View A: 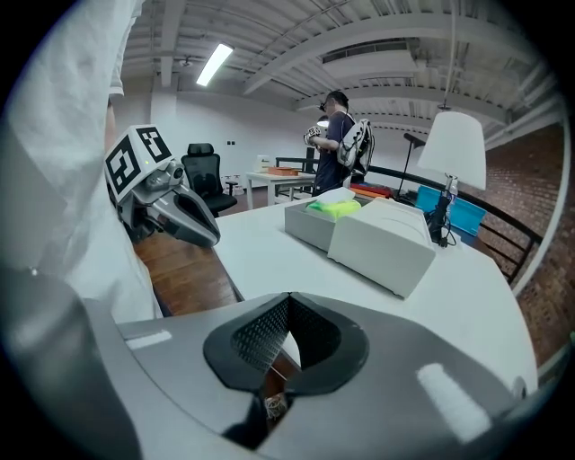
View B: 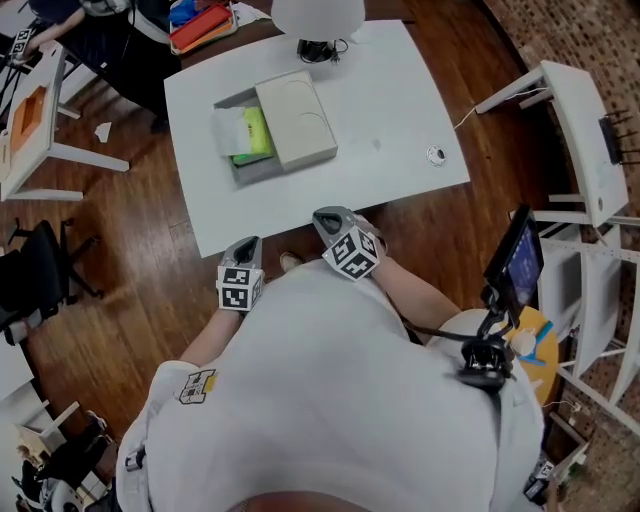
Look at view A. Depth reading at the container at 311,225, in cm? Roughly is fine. 25 cm
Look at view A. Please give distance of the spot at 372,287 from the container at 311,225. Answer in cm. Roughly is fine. 15 cm
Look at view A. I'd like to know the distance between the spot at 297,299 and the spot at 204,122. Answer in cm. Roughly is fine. 385 cm
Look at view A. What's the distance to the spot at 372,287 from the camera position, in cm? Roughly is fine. 17 cm
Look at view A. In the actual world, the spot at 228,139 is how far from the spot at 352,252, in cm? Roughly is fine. 380 cm
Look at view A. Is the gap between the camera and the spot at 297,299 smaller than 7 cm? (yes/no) no
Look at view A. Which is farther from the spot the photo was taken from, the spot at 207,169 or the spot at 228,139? the spot at 228,139
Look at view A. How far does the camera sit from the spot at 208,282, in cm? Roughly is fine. 98 cm
